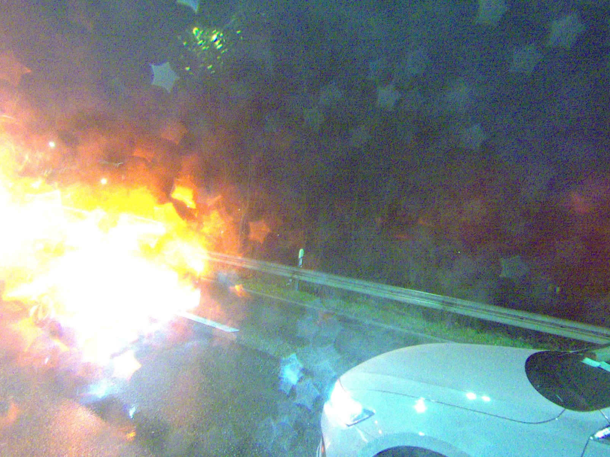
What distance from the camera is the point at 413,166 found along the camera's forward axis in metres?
14.2

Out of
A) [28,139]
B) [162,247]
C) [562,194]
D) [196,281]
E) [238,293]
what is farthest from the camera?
[28,139]

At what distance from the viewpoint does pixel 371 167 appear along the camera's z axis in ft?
54.4

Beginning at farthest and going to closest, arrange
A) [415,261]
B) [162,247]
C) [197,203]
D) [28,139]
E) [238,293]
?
[28,139], [197,203], [415,261], [238,293], [162,247]

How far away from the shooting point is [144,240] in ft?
15.7

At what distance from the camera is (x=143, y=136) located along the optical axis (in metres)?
38.8

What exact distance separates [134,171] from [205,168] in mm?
7875

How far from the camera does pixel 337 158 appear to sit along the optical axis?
13317mm

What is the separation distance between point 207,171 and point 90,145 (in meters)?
24.2

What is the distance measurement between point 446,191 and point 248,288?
27.7ft

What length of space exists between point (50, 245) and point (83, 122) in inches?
1411

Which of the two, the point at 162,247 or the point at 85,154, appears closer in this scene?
the point at 162,247

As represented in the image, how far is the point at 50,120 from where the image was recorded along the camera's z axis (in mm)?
41376

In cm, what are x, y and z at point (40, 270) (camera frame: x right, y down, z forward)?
(-324, 50, 474)

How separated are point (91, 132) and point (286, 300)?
102 feet

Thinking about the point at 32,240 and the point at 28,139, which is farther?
the point at 28,139

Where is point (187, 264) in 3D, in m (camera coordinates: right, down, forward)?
(-1.58, 0.46, 5.10)

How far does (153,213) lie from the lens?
20.1 m

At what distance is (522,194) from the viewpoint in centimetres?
2294

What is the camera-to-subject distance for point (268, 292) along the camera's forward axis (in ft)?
32.6

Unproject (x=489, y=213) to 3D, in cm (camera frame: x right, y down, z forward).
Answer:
(723, -55, 1447)

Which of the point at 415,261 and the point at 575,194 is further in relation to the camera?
the point at 575,194

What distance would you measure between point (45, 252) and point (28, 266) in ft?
1.55
